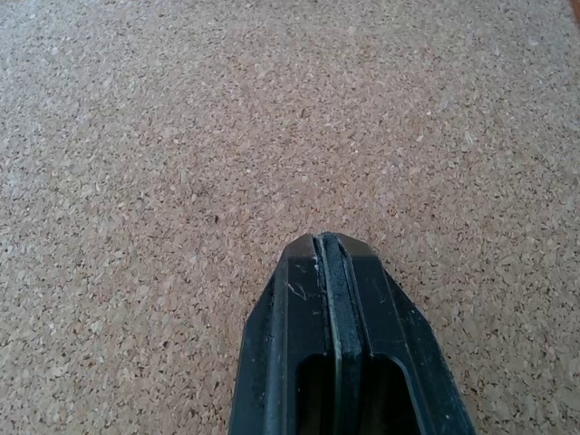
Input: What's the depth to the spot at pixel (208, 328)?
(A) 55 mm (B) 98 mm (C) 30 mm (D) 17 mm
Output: (B) 98 mm
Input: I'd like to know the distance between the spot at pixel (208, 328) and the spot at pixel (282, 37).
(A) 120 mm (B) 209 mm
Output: (A) 120 mm
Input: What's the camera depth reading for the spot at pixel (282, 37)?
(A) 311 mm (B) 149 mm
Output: (B) 149 mm
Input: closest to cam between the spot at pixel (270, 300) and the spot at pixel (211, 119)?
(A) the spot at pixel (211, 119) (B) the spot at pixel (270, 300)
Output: (B) the spot at pixel (270, 300)
